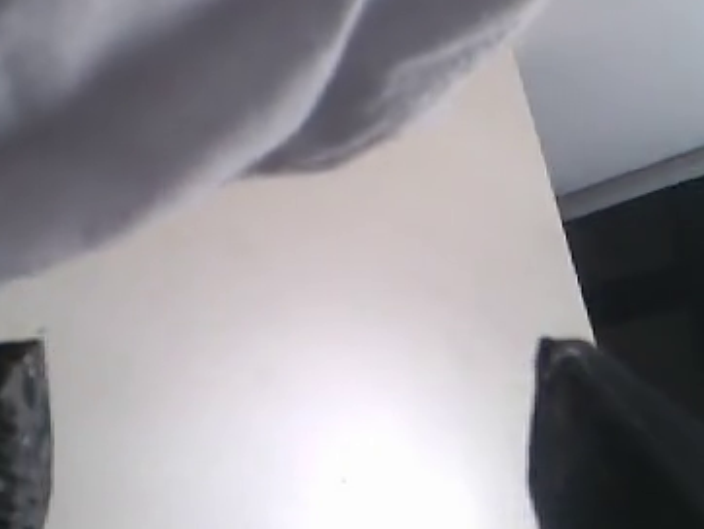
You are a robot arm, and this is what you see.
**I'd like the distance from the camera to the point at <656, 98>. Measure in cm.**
~115 cm.

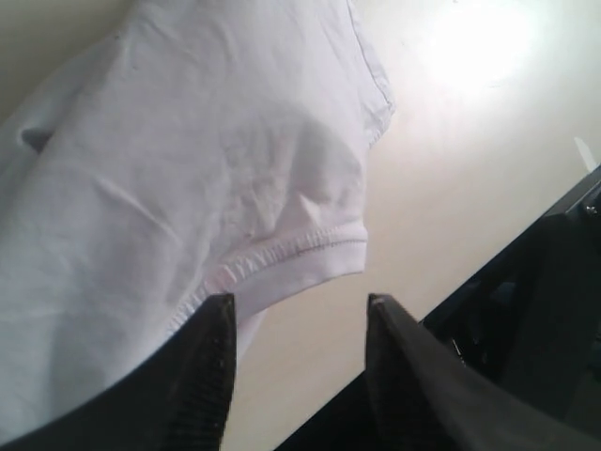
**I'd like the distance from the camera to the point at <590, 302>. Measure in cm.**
~45 cm.

